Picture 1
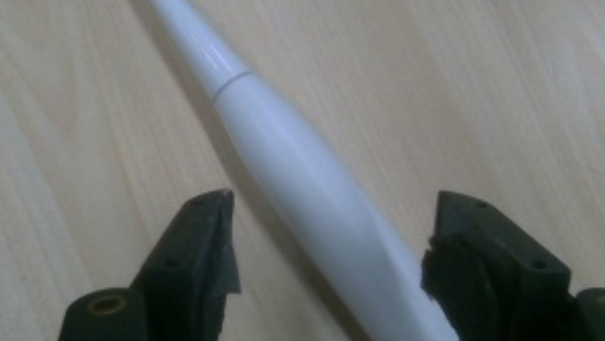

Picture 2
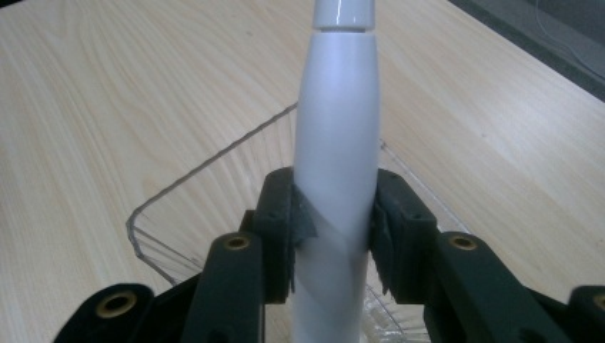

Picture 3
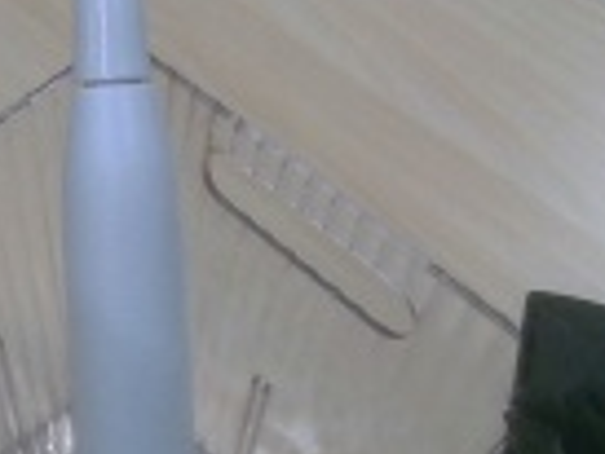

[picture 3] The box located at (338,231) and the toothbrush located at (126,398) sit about 5.1 cm from each other.
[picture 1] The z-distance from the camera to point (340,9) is 17.0 cm.
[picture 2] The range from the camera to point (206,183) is 23.2 cm.
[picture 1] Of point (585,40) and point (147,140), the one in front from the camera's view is point (147,140).
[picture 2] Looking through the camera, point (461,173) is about 23.7 cm away.
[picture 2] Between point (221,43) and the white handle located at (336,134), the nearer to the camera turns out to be the white handle located at (336,134).
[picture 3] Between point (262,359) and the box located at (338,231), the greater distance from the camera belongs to point (262,359).
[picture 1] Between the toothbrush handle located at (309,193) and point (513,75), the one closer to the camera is the toothbrush handle located at (309,193).
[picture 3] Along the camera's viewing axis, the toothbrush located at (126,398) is 18.0 cm out.
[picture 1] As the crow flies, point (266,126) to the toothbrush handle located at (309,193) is 2.4 cm.
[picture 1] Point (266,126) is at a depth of 13.5 cm.
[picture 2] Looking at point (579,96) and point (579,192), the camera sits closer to point (579,192).
